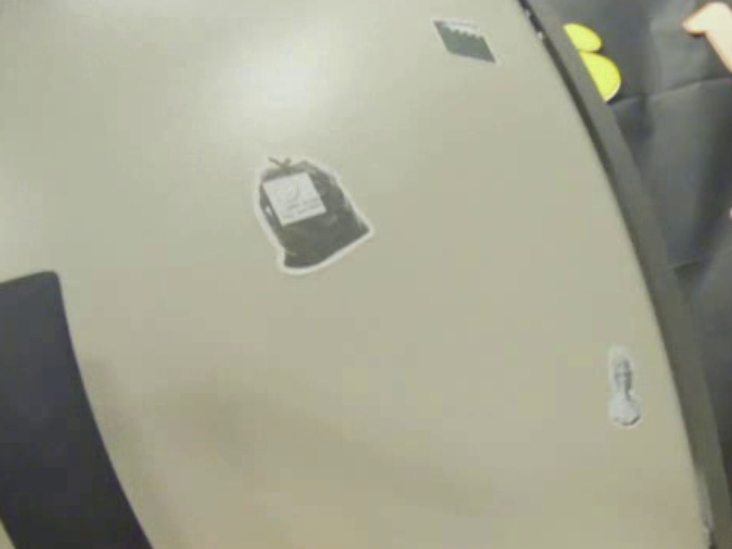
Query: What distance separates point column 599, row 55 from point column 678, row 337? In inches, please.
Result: 33.8 inches.
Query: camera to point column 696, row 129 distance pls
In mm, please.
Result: 775 millimetres.
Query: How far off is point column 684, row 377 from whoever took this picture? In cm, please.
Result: 29.1 centimetres.
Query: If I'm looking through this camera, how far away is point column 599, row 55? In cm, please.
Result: 88.5 centimetres.
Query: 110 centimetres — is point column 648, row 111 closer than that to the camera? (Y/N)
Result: Y.
